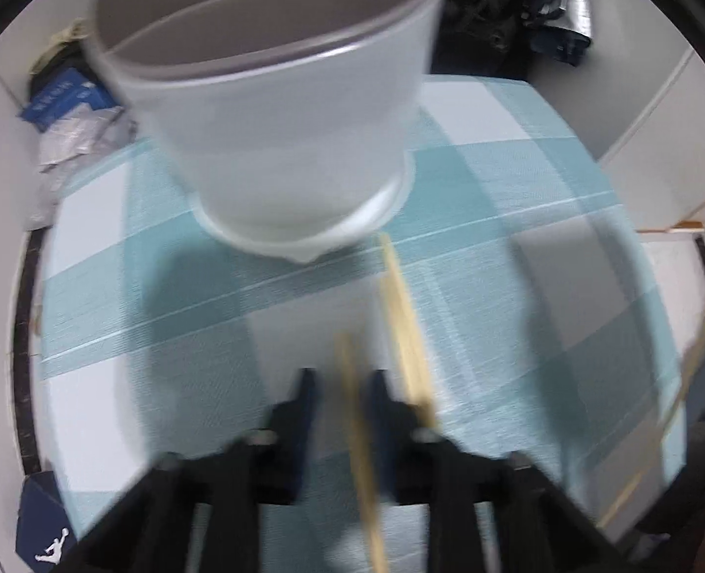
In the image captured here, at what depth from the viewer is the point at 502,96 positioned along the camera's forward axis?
0.667 ft

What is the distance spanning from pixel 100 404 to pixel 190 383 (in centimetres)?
6.2

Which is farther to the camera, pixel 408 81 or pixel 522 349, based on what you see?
pixel 522 349

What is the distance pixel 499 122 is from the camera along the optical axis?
0.620ft

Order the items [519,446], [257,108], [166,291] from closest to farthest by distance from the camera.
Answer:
1. [257,108]
2. [519,446]
3. [166,291]

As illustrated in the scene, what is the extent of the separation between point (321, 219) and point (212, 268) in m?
0.061

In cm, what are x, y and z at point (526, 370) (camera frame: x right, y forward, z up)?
(8.6, 12.6, -3.9)

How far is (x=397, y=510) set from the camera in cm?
10.3

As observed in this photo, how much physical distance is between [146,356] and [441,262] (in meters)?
0.153

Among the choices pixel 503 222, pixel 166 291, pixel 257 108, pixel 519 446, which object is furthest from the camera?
pixel 503 222

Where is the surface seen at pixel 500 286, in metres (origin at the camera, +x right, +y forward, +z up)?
(0.075, 0.141, 0.001)

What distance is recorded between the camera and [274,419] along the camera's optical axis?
8.5 centimetres

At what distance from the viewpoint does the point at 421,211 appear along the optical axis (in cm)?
15.4

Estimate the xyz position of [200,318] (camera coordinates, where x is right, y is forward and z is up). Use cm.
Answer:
(-7.1, 12.9, -1.4)

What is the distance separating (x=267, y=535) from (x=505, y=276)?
0.170m

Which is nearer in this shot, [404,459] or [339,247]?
[404,459]

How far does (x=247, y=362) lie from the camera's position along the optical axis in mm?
124

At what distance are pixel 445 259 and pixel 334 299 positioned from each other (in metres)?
0.058

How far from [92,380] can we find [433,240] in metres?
0.198

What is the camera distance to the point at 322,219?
0.401 ft

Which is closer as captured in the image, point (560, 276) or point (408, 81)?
point (408, 81)

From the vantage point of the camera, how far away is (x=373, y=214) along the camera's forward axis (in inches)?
5.25

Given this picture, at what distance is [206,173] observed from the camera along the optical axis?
8.8cm
